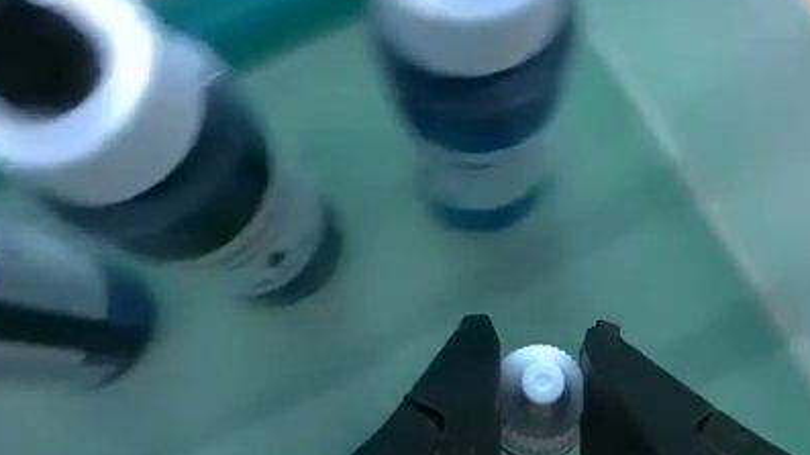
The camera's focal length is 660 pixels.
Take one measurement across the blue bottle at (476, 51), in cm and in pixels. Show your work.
Real span ~ 2.9 cm
Edge pixels: (382, 51), (568, 51)
Span in the image = 568 - 382 = 186 px
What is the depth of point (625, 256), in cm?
17.6
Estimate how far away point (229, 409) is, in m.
0.166
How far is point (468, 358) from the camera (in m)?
0.089
